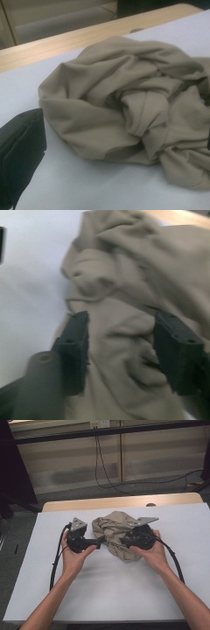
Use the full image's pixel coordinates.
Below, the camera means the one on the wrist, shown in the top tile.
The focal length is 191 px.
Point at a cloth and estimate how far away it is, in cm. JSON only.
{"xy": [132, 108], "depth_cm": 15.5}
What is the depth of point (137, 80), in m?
0.17
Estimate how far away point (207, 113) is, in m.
0.17
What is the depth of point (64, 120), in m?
0.16
